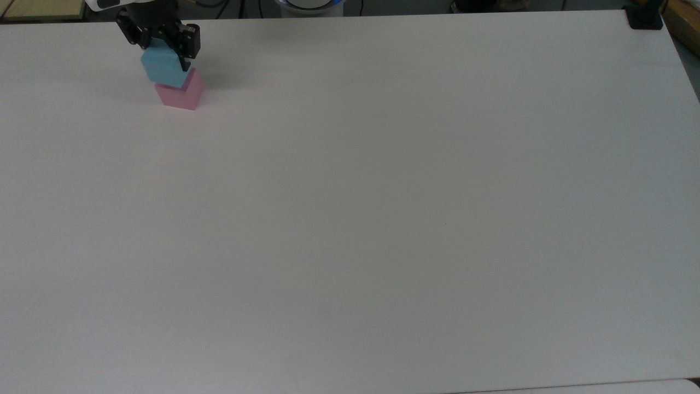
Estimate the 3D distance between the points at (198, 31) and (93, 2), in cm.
17.0
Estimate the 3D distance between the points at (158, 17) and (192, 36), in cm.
6.2
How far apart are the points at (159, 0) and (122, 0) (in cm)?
5.6
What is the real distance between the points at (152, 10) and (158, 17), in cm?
1.7
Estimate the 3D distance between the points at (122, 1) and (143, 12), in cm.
4.0
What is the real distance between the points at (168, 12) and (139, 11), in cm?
4.4
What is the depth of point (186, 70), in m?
0.894
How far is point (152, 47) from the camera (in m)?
0.880
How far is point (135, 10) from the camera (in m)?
0.748
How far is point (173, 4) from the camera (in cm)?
77.6
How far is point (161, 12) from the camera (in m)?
0.759
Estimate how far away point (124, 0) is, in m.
0.710
